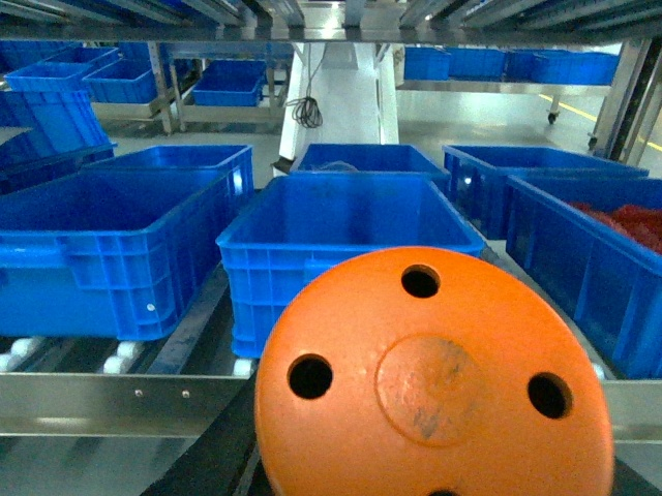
In the actual world, the spot at pixel (574, 276) is how far from the spot at pixel (239, 22)? Answer in mm.
=> 974
Need depth of the spot at pixel (313, 162) from the camera. Answer in mm.
=> 1271
Any idea how far the spot at pixel (234, 175) is from the spot at pixel (313, 162)? Answer in mm.
=> 306
